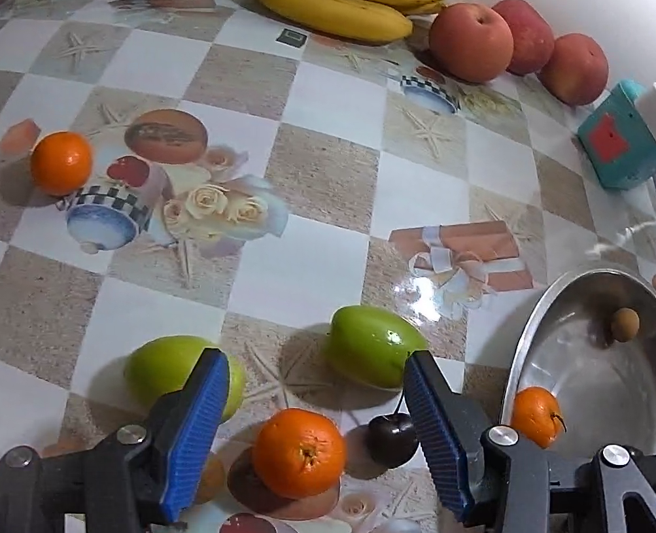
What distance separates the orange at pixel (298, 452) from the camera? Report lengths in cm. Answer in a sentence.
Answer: The z-distance from the camera to the orange at pixel (298, 452) is 14.5 centimetres.
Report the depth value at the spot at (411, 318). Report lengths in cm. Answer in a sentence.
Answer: The spot at (411, 318) lies at roughly 21.2 centimetres from the camera.
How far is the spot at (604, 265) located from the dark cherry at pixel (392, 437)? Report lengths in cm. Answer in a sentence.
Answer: Measured point to point, the spot at (604, 265) and the dark cherry at pixel (392, 437) are 18.3 centimetres apart.
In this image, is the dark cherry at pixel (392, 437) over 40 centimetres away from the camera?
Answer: nope
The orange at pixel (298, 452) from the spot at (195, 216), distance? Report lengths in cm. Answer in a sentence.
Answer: As the crow flies, the orange at pixel (298, 452) to the spot at (195, 216) is 12.9 centimetres.
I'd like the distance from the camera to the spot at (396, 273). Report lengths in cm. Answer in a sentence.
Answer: The z-distance from the camera to the spot at (396, 273) is 22.0 centimetres.
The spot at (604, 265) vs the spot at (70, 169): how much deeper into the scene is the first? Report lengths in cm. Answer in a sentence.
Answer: The depth gap between the spot at (70, 169) and the farther spot at (604, 265) is 5.5 centimetres.
